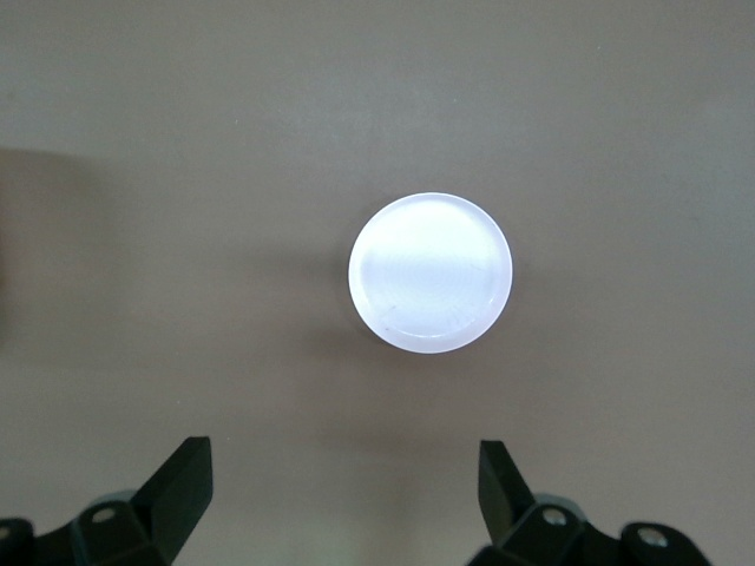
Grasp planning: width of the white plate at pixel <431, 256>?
18.6 centimetres.
